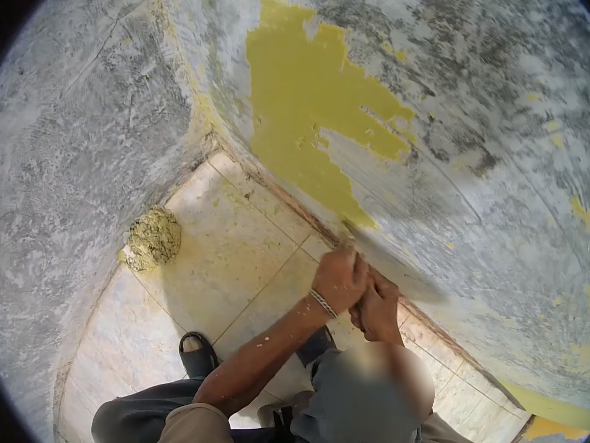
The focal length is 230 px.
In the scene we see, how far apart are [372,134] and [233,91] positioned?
0.205 metres

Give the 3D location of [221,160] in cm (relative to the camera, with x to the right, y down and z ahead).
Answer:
(-20.9, -17.3, 60.5)

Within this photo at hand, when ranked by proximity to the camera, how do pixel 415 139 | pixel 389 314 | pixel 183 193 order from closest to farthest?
pixel 415 139
pixel 389 314
pixel 183 193

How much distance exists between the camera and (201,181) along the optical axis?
59.1 centimetres

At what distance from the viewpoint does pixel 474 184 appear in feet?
0.387

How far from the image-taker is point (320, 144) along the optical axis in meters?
0.233

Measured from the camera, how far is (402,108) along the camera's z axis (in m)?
0.121

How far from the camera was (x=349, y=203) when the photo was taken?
308mm

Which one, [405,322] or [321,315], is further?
[405,322]

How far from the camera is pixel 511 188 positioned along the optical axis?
9.1 cm

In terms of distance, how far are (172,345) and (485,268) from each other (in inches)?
28.83

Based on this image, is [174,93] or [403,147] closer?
[403,147]

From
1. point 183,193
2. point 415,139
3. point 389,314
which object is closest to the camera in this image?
point 415,139

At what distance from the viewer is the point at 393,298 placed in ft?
1.006

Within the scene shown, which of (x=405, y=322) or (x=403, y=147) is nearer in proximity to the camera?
(x=403, y=147)

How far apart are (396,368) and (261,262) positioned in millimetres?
406

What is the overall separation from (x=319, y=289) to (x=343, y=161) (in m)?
0.175

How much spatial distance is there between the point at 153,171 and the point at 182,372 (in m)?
0.572

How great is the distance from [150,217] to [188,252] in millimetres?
147

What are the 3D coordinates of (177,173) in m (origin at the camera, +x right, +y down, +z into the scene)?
(-0.311, -0.126, 0.532)

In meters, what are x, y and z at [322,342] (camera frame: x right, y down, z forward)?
(0.068, 0.311, 0.524)

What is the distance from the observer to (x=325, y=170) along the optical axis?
0.275 m

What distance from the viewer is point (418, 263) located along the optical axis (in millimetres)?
291
